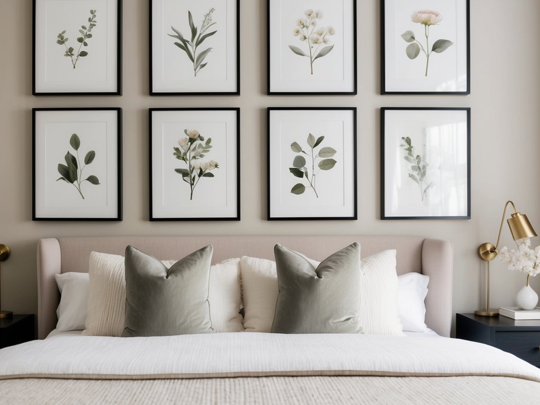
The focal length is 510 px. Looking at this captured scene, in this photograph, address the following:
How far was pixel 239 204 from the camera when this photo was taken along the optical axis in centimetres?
299

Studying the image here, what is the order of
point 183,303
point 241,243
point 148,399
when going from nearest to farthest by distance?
point 148,399, point 183,303, point 241,243

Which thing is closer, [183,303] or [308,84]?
[183,303]

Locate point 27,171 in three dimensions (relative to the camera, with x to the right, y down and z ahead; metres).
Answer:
(-1.42, -0.18, 2.94)

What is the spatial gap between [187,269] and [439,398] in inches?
48.9

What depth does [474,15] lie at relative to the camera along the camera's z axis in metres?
3.11

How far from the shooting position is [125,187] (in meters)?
2.97

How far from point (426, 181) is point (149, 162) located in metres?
1.63

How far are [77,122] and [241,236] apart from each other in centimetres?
116

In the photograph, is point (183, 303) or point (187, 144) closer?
point (183, 303)

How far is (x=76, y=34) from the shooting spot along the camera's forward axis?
9.63ft

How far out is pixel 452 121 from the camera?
3079 mm

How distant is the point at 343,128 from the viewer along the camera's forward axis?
3.03m

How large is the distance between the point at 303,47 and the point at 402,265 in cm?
138

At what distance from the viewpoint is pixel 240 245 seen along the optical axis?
2.91 metres

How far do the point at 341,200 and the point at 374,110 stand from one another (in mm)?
573

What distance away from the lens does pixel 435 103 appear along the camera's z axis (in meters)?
3.08

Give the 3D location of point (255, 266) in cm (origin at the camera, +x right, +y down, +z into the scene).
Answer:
(-8, 32, 263)

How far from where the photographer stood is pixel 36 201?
291cm

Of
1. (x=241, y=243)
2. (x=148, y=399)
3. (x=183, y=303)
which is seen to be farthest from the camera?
(x=241, y=243)

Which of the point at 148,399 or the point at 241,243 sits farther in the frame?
the point at 241,243

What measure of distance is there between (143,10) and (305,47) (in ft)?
3.21

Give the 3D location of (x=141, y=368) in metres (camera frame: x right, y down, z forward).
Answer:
(-0.42, 0.53, 1.64)
